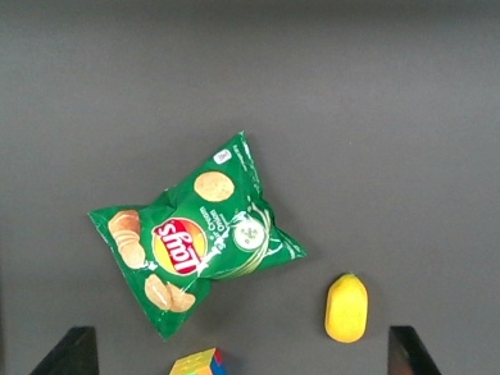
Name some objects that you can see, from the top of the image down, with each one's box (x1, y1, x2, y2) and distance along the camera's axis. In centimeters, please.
green chip bag: [90, 132, 305, 339]; 55.4 cm
yellow plastic capsule: [324, 273, 368, 343]; 57.5 cm

